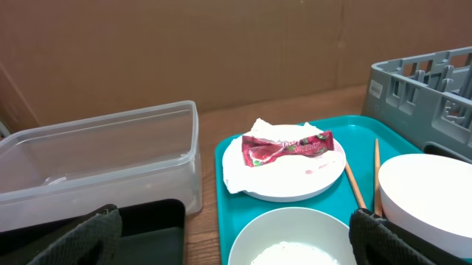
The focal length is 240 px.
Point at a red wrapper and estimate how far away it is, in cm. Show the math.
Position in the image: (262, 150)
Edge pixels: (243, 151), (333, 146)
Span in the image = √((333 - 243)² + (151 - 146)²) = 90 px
True span ≈ 13.4 cm
Distance = focal length · true span / span in the image = 240 · 13.4 / 90 = 35.7 cm
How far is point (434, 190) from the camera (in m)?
0.249
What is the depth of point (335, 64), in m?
0.602
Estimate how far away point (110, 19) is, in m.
0.504
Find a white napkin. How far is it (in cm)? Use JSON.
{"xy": [285, 177], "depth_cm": 34.4}
